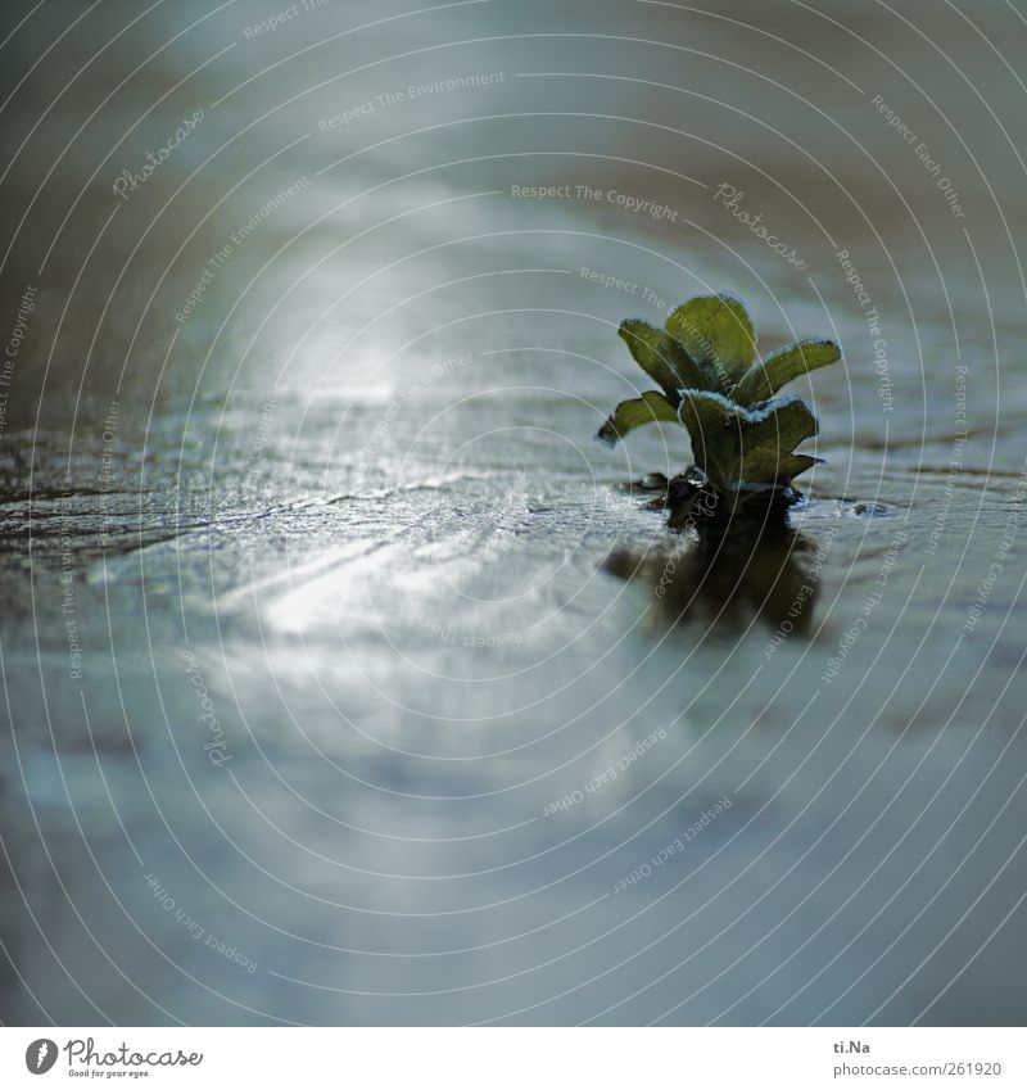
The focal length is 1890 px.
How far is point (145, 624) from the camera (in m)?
0.231
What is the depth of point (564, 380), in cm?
30.6
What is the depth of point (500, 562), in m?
0.244
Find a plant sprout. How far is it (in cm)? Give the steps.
Pixel: (724, 396)
Opposite edges: (629, 319), (809, 467)
Span in pixels = sqrt((809 - 629)^2 + (467 - 319)^2) = 233 px
Real span ≈ 3.0 cm
Depth = focal length * real span / span in pixels = 1890 * 3.0 / 233 = 24.3 cm
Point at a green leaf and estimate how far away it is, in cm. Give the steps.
Pixel: (747, 439)
Opposite edges: (682, 423), (814, 460)
Span in pixels = sqrt((814 - 682)^2 + (460 - 423)^2) = 137 px
Real span ≈ 1.8 cm
Depth = focal length * real span / span in pixels = 1890 * 1.8 / 137 = 24.8 cm
